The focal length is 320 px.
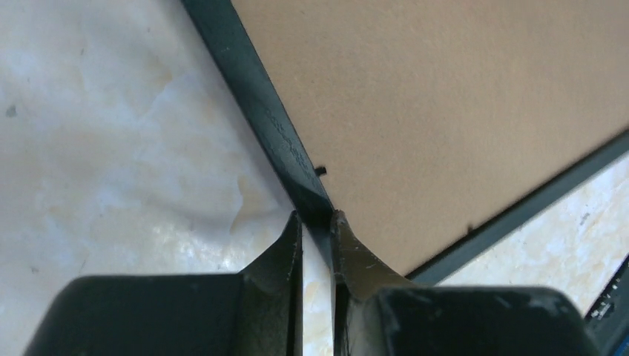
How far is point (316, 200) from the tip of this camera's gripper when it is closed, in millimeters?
11

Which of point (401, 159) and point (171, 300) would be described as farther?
point (401, 159)

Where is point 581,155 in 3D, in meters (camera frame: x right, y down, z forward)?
(0.172, -0.015, 0.208)

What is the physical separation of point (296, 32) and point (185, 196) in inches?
3.35

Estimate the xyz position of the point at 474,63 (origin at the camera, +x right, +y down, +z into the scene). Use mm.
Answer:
(79, -59, 163)

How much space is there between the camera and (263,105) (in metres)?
0.14

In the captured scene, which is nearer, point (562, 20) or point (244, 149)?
point (244, 149)

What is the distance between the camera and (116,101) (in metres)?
0.12

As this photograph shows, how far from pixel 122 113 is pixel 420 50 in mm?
133

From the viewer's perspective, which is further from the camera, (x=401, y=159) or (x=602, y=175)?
(x=602, y=175)

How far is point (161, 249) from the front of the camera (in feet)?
0.47

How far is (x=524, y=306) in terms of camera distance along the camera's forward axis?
0.106 feet

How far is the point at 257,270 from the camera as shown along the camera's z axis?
0.267 feet

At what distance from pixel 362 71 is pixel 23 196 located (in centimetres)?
14.7

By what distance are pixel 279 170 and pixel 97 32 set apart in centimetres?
8.5

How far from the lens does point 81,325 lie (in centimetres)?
3.1

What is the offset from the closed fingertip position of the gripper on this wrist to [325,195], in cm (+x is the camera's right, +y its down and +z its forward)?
(0.3, -1.1, 0.7)

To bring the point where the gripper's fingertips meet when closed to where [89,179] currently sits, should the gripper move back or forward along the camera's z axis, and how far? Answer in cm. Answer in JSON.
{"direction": "back", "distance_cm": 2.2}

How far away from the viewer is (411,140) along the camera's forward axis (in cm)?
16.5

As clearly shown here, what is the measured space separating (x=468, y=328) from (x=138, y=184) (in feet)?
0.45

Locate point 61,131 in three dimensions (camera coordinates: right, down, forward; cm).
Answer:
(-9.8, -1.8, 12.0)

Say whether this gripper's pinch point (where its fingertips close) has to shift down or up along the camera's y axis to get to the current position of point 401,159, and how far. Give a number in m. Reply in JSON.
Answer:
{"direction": "up", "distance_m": 0.029}

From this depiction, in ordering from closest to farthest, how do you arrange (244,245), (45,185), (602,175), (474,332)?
(474,332) → (45,185) → (244,245) → (602,175)

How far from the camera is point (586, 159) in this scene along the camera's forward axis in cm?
21.0

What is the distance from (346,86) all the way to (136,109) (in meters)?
0.09

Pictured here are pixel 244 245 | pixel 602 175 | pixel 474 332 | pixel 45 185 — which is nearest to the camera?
pixel 474 332

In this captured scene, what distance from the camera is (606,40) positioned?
0.18 metres
